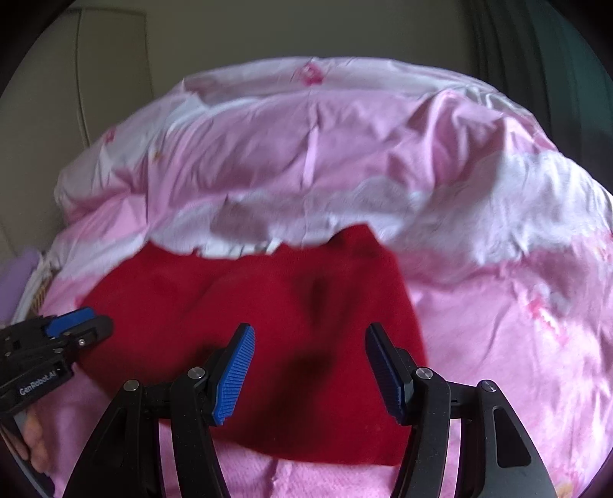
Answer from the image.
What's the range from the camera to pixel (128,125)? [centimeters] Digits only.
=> 40.9
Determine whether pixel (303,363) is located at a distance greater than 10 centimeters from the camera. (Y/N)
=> Y
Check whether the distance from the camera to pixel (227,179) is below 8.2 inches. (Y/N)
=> N
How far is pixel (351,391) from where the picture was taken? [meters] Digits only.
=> 0.125
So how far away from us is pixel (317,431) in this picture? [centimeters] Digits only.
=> 11.1
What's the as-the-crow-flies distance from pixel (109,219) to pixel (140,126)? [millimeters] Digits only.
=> 259
